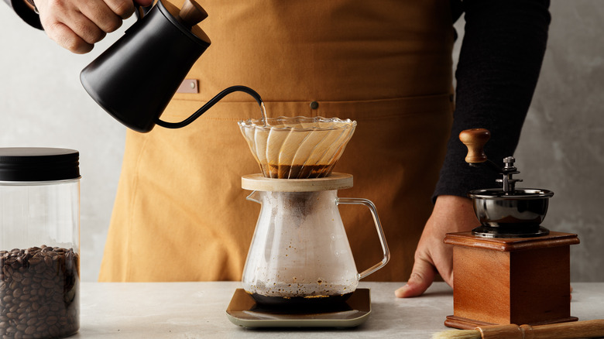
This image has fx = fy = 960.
Longest side of the scale platform — how long, in cm?
14.0 centimeters
Let's figure out how wide the wooden grinder base is. [cm]
11.0 centimeters
Not the length, the width: how wide is the glass carafe, in cm?
13.4 centimeters
